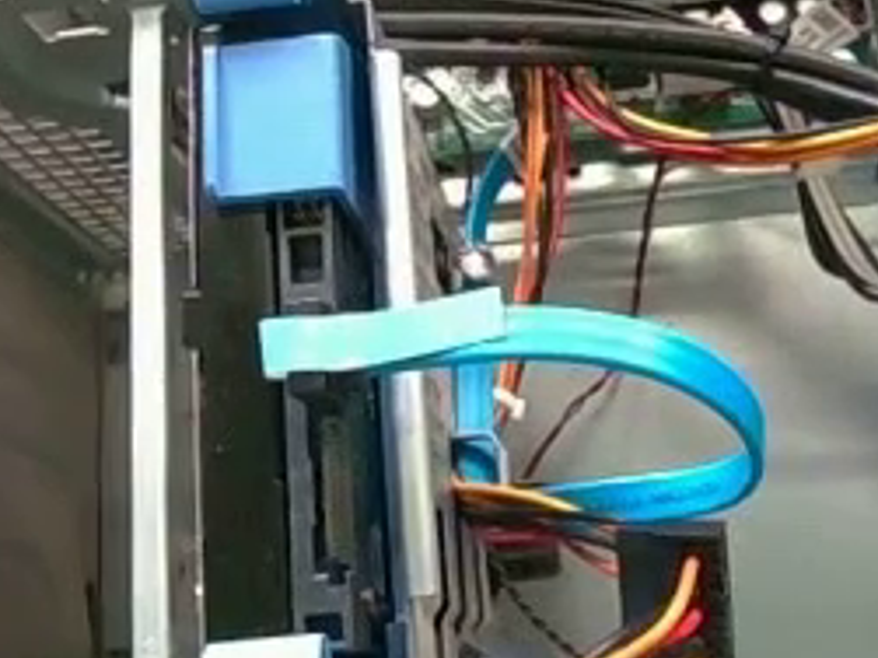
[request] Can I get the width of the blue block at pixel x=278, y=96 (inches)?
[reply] Approx. 0.9 inches
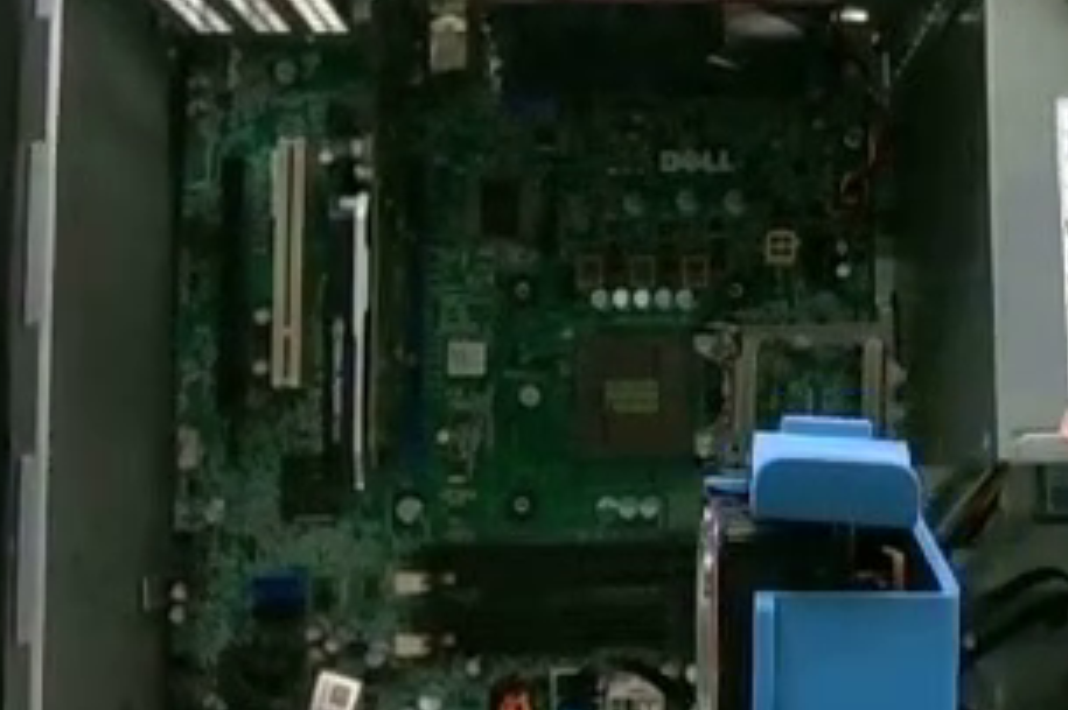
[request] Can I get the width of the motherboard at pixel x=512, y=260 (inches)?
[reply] Approx. 9.7 inches
